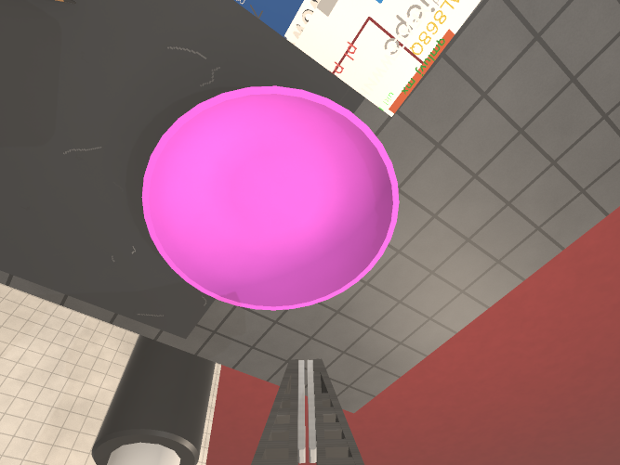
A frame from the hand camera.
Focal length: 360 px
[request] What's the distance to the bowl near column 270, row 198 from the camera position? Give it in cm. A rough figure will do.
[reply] 20 centimetres
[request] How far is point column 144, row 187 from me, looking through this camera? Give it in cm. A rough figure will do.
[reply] 17 centimetres
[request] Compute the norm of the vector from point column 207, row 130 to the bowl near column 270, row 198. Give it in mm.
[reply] 51 millimetres
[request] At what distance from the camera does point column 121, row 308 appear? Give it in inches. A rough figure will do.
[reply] 10 inches
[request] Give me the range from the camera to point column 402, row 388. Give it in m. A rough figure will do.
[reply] 1.69 metres
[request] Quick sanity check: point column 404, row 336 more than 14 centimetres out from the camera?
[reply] yes
